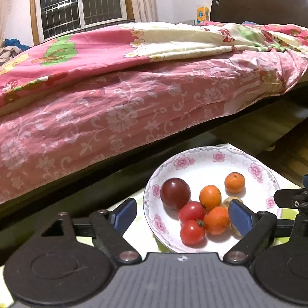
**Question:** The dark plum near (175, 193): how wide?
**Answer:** 40 mm

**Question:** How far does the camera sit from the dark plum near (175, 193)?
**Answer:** 229 mm

